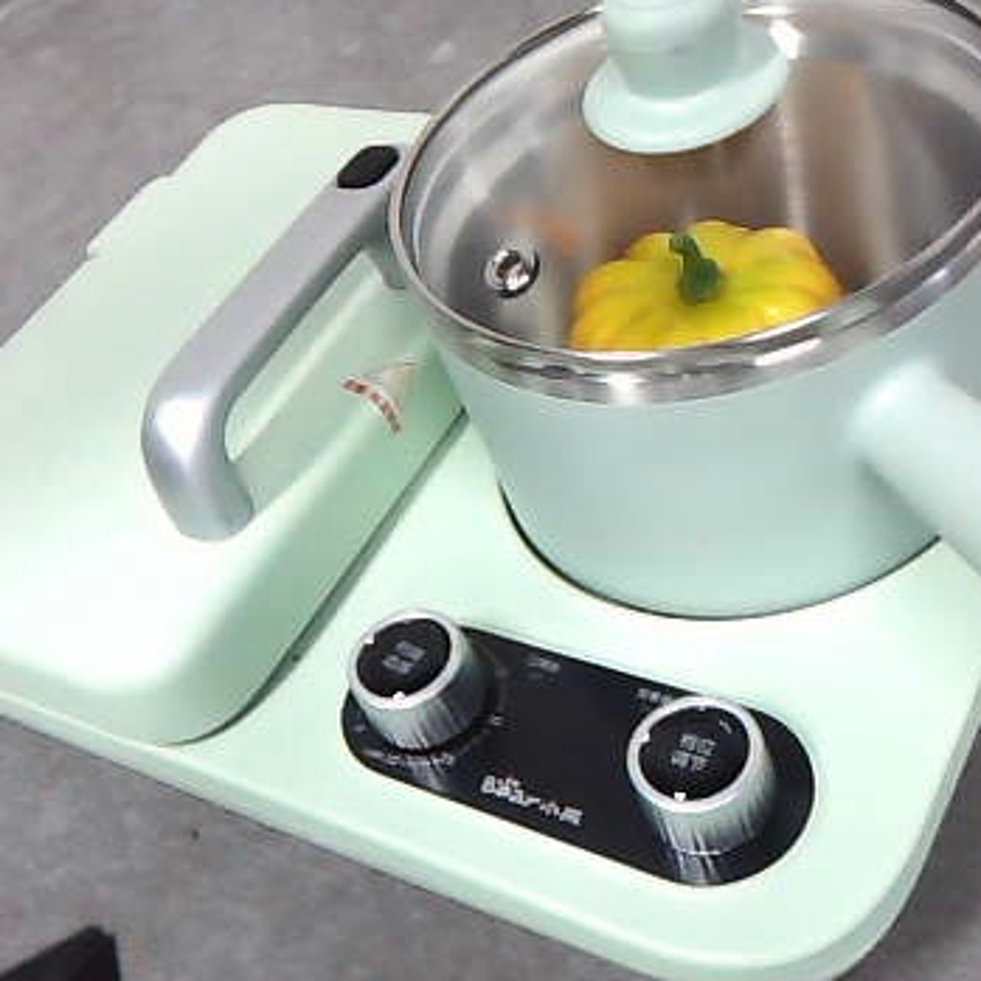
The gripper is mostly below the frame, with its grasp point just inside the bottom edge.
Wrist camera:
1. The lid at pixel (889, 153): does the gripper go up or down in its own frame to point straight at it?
up
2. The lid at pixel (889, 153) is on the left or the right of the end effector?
right
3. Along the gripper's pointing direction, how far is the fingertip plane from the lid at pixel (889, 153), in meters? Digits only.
0.253
